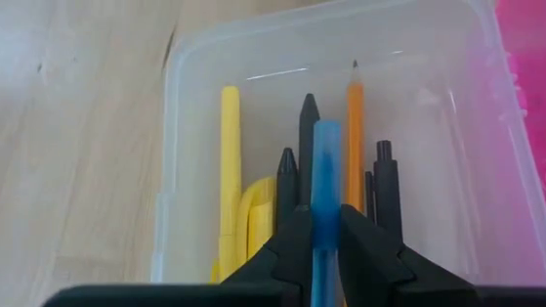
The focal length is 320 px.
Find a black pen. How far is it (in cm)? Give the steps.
Pixel: (386, 165)
Opposite edges: (374, 191), (398, 190)
Apparent span = sqrt((398 - 374)^2 + (191 - 190)^2) = 24 px
True span ≈ 1.1 cm
Distance = focal length * true span / apparent span = 320 * 1.1 / 24 = 14.7 cm
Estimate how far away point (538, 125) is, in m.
0.141
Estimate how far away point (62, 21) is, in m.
0.207
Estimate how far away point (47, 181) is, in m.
0.175
